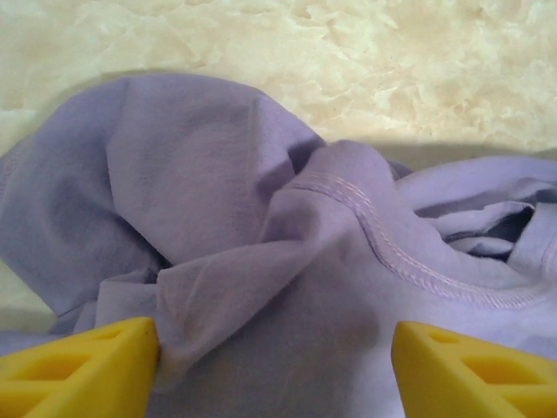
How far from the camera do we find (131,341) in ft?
0.261

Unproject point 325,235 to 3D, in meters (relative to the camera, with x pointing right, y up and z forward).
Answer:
(0.016, -0.007, 0.105)

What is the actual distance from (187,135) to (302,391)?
5.13 inches

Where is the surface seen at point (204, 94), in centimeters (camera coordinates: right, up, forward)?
(-3.7, 6.4, 18.6)

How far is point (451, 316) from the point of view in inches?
5.01

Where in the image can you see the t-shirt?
(261, 218)

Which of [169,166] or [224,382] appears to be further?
[169,166]

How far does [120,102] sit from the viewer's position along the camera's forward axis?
0.181m

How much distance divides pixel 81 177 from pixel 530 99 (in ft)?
1.098

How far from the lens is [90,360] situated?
0.068 meters

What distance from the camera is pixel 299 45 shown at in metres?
0.239

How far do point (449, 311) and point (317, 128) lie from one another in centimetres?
14.6

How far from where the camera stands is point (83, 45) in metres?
0.207

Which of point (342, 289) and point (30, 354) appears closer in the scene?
point (30, 354)

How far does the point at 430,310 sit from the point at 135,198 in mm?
138

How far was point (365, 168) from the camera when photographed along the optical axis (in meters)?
0.120

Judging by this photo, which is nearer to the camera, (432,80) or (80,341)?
(80,341)

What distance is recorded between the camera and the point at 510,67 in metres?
0.278
